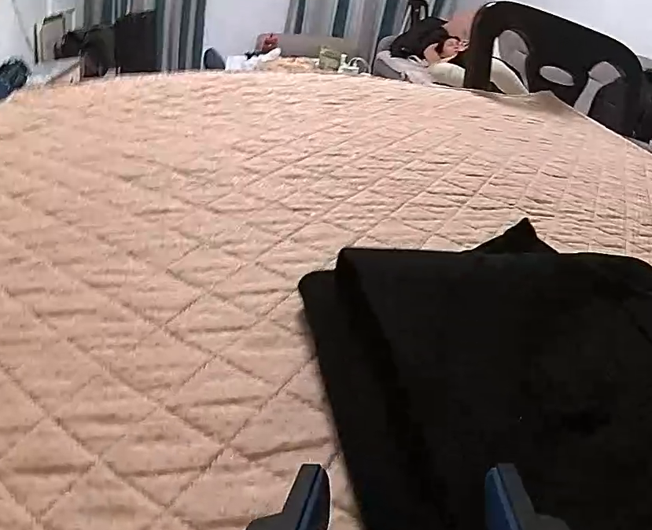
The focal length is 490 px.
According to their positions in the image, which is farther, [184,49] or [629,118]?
[184,49]

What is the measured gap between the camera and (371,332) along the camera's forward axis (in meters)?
0.156

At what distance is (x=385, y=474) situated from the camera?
12.5 centimetres

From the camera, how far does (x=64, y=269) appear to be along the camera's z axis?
21.9cm

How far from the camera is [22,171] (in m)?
0.322

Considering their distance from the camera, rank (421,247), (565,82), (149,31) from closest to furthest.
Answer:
(421,247) → (565,82) → (149,31)

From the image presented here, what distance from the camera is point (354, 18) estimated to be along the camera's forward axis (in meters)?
3.994

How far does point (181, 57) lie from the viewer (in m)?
3.862

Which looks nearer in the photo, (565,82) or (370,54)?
(565,82)

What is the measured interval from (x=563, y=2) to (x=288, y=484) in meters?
3.578

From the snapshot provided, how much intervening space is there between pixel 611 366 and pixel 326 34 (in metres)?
4.422

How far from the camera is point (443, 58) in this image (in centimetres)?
298.5

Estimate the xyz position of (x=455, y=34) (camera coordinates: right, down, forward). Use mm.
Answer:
(867, -1726, 3176)

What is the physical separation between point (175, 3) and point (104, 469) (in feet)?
14.388

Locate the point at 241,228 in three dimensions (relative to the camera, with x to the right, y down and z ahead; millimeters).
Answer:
(-46, -21, 263)

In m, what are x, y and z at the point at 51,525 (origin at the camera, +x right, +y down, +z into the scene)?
(-0.086, 0.072, 0.113)

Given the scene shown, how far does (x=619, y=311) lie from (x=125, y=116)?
44.2 centimetres

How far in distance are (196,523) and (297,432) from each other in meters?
0.047

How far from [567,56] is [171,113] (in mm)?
710

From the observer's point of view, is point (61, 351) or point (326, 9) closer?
point (61, 351)

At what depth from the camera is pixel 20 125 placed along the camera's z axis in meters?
0.423

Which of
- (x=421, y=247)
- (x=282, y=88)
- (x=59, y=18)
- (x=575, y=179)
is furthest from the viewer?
(x=59, y=18)

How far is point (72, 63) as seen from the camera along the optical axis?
250.0 centimetres
